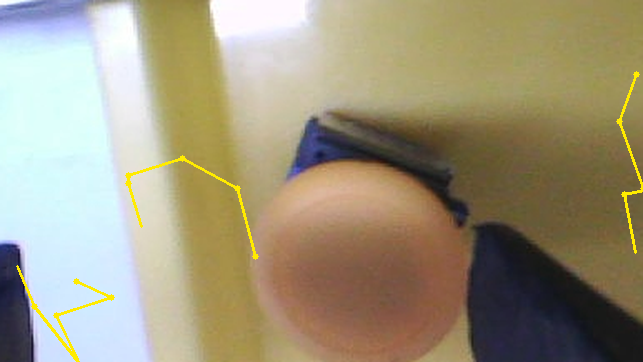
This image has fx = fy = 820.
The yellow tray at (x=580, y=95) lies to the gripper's right.
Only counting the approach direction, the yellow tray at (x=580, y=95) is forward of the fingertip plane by 0.096m.
